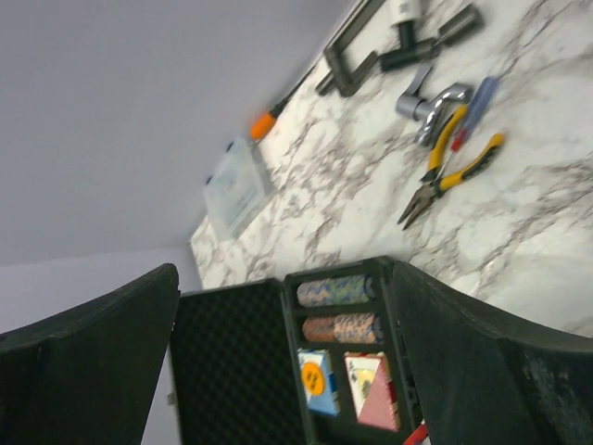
The camera is separated from the spot at (253, 187) by 71.6 centimeters.
The segment joining the spot at (328, 263) and the spot at (106, 329) has a length of 52.0 centimeters.
From where the picture was taken, the spot at (328, 263) is about 60.2 centimeters away.
